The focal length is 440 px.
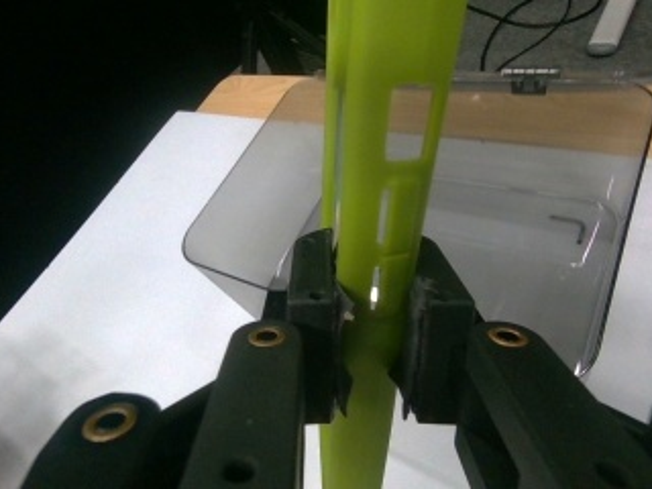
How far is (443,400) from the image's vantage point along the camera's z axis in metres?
0.080

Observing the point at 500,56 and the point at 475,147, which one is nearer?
the point at 475,147

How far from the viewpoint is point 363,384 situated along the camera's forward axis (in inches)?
3.63

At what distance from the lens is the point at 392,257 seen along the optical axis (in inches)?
3.20

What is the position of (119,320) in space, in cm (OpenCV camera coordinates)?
(-19.0, 7.0, 40.2)

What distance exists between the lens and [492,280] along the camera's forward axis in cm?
29.8

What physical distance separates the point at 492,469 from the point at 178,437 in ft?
0.153

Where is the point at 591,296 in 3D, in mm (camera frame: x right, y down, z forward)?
(161, 31, 270)

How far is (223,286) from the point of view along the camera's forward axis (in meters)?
0.282

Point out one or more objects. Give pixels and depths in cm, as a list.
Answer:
- small hex key [577, 223]: 29.9 cm
- box [516, 214]: 31.9 cm
- case [386, 184]: 7.4 cm

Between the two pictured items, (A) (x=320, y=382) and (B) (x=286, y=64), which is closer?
(A) (x=320, y=382)

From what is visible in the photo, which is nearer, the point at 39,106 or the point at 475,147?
the point at 475,147

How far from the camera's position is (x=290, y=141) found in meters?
0.345

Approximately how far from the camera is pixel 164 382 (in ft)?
1.136

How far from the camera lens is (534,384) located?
0.200 feet

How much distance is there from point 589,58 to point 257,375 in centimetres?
149.9

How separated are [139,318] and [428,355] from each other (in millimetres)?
370

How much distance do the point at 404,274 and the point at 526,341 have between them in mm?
24
